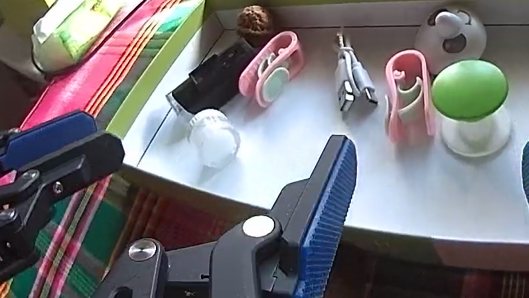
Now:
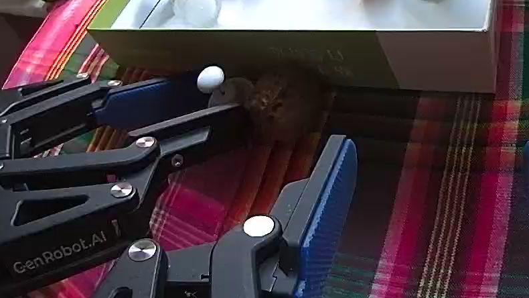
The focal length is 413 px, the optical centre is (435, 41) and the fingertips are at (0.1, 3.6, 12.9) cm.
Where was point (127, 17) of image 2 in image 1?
[135, 134]
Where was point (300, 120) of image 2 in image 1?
out of view
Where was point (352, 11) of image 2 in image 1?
[387, 167]
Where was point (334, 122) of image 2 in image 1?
[377, 297]
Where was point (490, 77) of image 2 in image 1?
out of view
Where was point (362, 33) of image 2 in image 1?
[415, 237]
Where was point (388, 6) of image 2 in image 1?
[424, 163]
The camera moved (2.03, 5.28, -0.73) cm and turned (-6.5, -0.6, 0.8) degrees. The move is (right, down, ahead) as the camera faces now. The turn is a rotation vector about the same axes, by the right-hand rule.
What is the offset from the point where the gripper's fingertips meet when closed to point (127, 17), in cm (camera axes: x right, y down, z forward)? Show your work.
Same point in image 1: (135, 134)
Lens distortion: too large to triangulate
Depth by eye ≈ 21.9 cm
Right of the camera ≈ -20.5 cm
Down from the camera ≈ -1.6 cm
Offset = (right, down, depth) − fingertips = (-20.5, -1.6, 21.9) − (0.1, 3.6, 12.9) = (-20.6, -5.2, 9.0) cm
Is that point where the fingertips would close? no
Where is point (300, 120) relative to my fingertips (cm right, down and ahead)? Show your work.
Same point in image 1: out of view, so can't triangulate
Depth by eye ≈ 14.9 cm
Right of the camera ≈ -5.1 cm
Down from the camera ≈ 3.0 cm
Offset = (right, down, depth) − fingertips = (-5.1, 3.0, 14.9) − (0.1, 3.6, 12.9) = (-5.2, -0.6, 2.0) cm
Is that point where the fingertips would close? no
